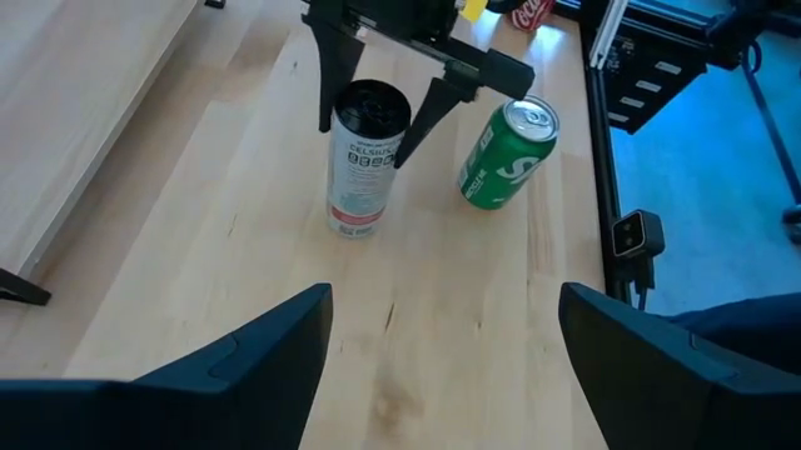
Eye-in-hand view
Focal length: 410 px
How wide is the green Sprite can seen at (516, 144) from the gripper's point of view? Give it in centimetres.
approximately 5.9 cm

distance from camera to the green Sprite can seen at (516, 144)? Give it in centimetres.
approximately 35.8 cm

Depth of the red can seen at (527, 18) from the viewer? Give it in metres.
approximately 0.612 m

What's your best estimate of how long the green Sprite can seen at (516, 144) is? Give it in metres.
approximately 0.126 m

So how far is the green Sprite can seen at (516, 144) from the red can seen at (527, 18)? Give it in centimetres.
approximately 36.5 cm

